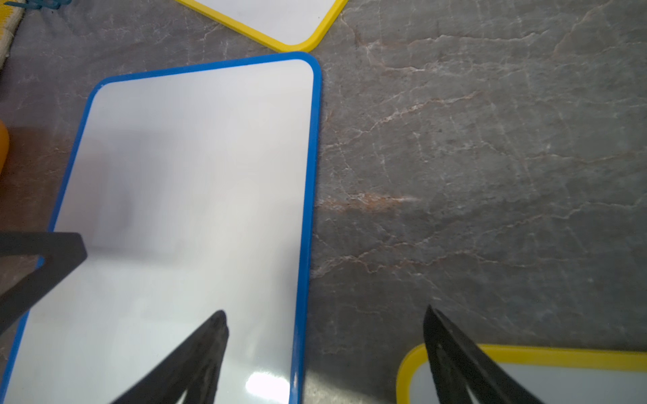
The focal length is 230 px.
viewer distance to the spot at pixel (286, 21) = 0.176 meters.
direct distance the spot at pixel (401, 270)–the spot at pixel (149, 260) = 0.164 meters.
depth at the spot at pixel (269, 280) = 0.134 meters.
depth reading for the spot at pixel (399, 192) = 0.130 meters.
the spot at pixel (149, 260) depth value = 0.154 meters.
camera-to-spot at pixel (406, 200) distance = 0.128 meters.
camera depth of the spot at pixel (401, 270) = 0.121 meters.
